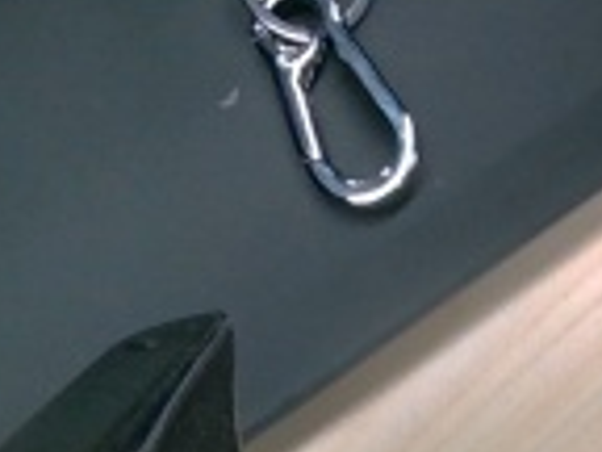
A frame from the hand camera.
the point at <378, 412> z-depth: 17.9 centimeters
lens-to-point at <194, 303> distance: 18.5 centimeters
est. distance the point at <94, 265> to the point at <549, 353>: 9.2 centimeters
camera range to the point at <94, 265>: 18.7 centimeters
